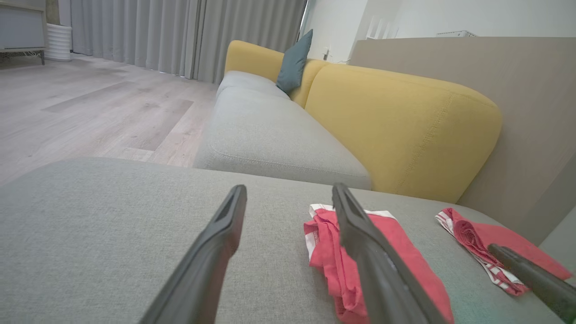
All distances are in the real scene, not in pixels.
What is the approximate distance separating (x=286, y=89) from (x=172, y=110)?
3.173 feet

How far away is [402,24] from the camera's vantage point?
1.602 meters

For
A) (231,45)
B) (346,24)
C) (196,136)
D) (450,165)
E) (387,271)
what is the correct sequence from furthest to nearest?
1. (231,45)
2. (346,24)
3. (196,136)
4. (450,165)
5. (387,271)

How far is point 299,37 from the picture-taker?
3.377 metres

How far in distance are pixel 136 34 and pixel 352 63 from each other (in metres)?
3.015

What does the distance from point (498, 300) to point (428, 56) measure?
3.673 feet

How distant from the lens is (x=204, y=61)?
324.4 centimetres

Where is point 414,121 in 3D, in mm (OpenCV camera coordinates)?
(387, -154, 666)

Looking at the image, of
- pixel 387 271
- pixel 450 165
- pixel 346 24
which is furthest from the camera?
pixel 346 24

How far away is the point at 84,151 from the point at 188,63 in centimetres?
270.8

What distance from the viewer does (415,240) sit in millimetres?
366

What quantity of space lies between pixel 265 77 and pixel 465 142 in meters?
2.393

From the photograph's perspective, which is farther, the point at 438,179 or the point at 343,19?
the point at 343,19

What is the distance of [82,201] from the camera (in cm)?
27.3

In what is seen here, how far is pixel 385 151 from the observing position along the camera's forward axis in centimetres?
75.7

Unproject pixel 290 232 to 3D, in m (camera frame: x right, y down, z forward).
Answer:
(0.004, 0.085, 0.310)

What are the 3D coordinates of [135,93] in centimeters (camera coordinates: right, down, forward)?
(-136.6, -70.3, 193.2)

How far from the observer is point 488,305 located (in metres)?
0.280

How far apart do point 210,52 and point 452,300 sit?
377.0 cm

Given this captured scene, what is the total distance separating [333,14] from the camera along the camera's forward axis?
7.162 feet

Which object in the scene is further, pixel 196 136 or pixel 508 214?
pixel 196 136

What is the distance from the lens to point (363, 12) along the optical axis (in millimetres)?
1626

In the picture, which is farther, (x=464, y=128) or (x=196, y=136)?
(x=196, y=136)
